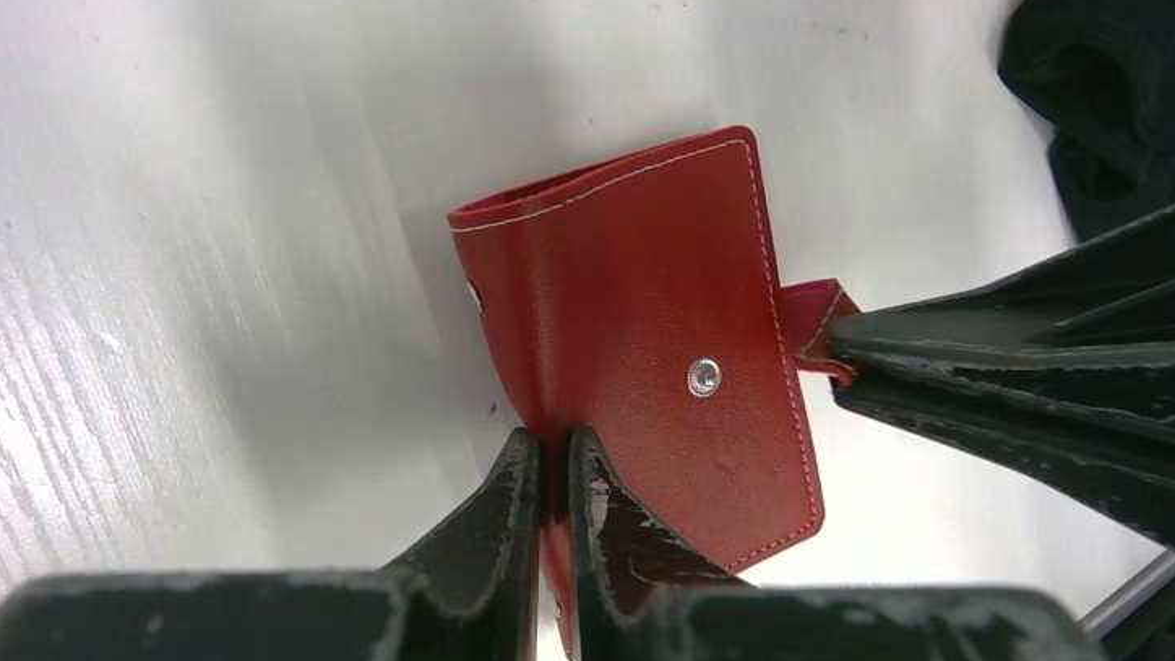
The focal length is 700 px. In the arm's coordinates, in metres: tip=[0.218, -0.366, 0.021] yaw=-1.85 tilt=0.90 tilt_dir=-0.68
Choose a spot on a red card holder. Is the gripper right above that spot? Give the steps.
Red card holder: pixel (651, 338)
Where the gripper would land: (530, 434)
Error right in the picture ≈ 0.018 m
Error up in the picture ≈ 0.023 m
Picture right, in the arm's axes = (cos(yaw), sin(yaw)) = (cos(-1.85), sin(-1.85)) = (-0.276, -0.961)
Picture up, in the arm's axes = (-sin(yaw), cos(yaw)) = (0.961, -0.276)
Move = error right × picture right + error up × picture up = 0.018 × (-0.276, -0.961) + 0.023 × (0.961, -0.276) = (0.017, -0.024) m
New position = tip + move = (0.218, -0.366) + (0.017, -0.024) = (0.235, -0.390) m
Distance to move = √(0.017² + (-0.024)²) = 0.029 m
Lined up (within 0.02 m)? 0.029 ≥ 0.02, so no
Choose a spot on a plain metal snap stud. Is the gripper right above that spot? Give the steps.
Plain metal snap stud: pixel (703, 375)
Where the gripper would land: (530, 434)
Error right in the picture ≈ 0.034 m
Error up in the picture ≈ 0.014 m
Picture right, in the arm's axes = (cos(yaw), sin(yaw)) = (cos(-1.85), sin(-1.85)) = (-0.276, -0.961)
Picture up, in the arm's axes = (-sin(yaw), cos(yaw)) = (0.961, -0.276)
Move = error right × picture right + error up × picture up = 0.034 × (-0.276, -0.961) + 0.014 × (0.961, -0.276) = (0.004, -0.037) m
New position = tip + move = (0.218, -0.366) + (0.004, -0.037) = (0.222, -0.403) m
Distance to move = √(0.004² + (-0.037)²) = 0.037 m
Lined up (within 0.02 m)? 0.037 ≥ 0.02, so no
